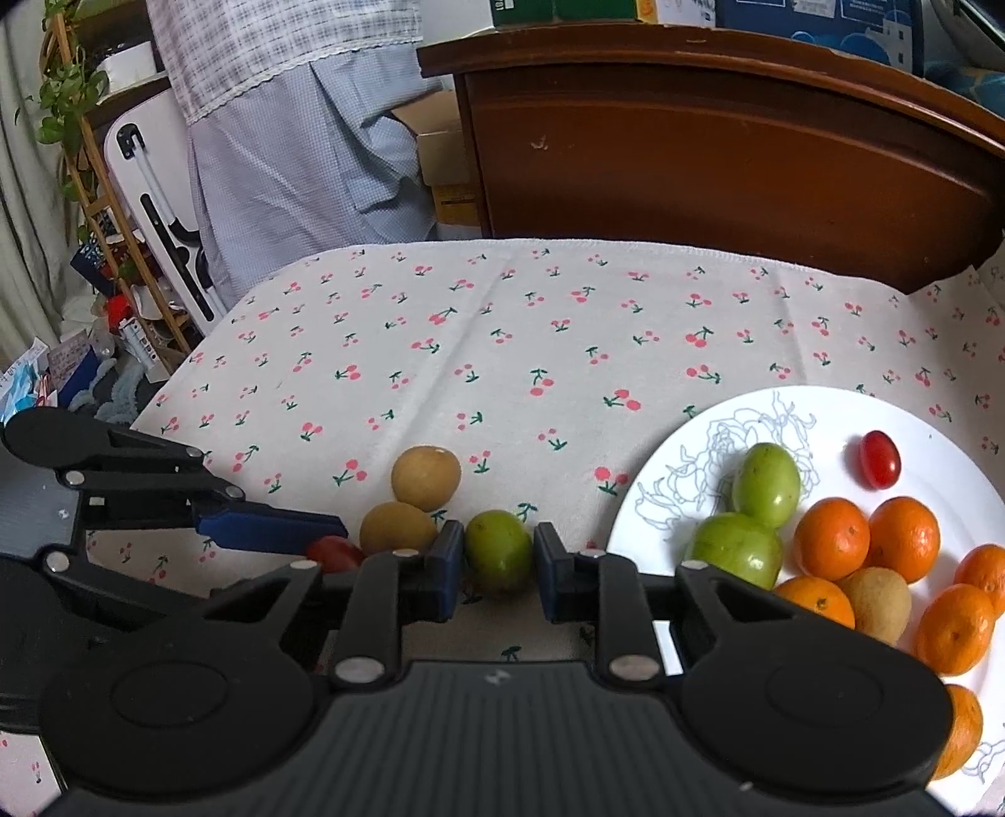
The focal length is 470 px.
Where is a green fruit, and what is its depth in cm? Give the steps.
Pixel: (500, 545)
Edge pixels: (499, 509), (499, 594)
Size in the image = 594 − 509 = 85 px
Physical size ≈ 2.6 cm
Distance = focal length × physical size ÷ size in the image = 470 × 2.6 ÷ 85 = 14.4 cm
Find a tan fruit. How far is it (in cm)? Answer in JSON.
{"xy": [877, 604], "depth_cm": 10.2}
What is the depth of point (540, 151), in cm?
32.7
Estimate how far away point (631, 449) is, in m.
0.194
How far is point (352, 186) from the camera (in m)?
0.521
